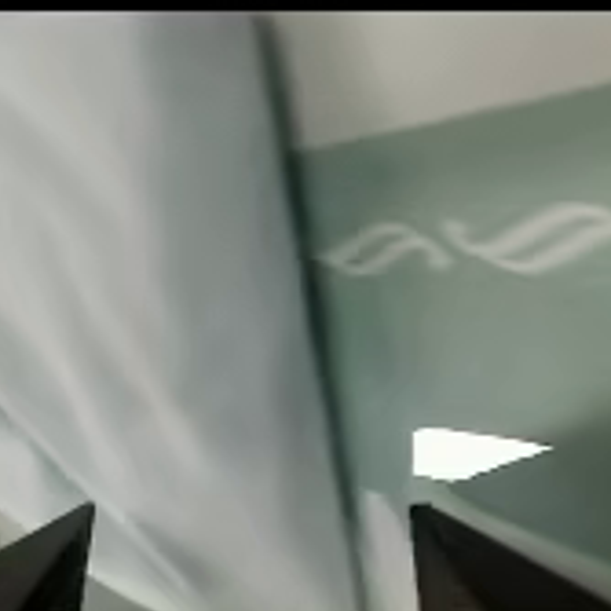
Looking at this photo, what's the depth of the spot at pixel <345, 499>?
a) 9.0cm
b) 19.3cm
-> b) 19.3cm
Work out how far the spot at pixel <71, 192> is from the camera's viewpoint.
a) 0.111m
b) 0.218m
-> b) 0.218m
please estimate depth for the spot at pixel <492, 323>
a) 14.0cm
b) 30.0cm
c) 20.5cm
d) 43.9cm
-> a) 14.0cm
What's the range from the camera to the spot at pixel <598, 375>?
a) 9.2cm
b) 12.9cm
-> b) 12.9cm
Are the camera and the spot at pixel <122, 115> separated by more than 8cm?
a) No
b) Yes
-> b) Yes
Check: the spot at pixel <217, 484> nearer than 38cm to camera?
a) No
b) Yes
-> b) Yes
